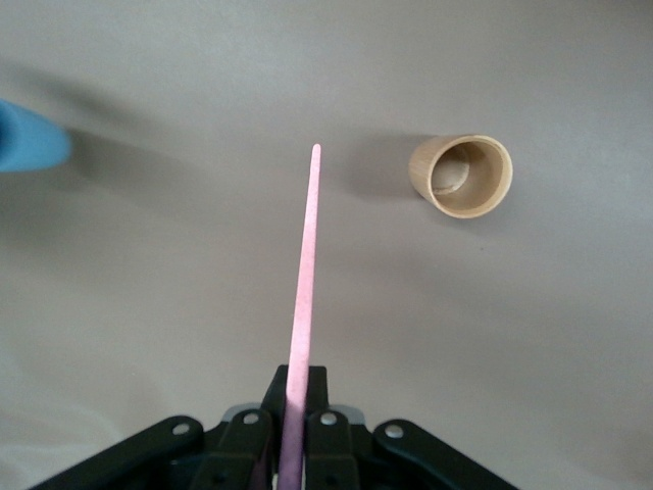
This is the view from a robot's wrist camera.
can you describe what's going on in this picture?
a black gripper is holding a long, thin pink stick over a plain greyish surface. there's a small light wooden cup off to the right, and a blue rounded object is partly in view at the left edge.

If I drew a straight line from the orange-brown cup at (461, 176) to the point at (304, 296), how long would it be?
about 38.3 centimeters

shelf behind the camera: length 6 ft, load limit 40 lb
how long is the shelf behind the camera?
the shelf behind the camera is 6 ft long.

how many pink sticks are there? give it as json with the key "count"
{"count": 1}

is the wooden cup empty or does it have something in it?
it looks empty

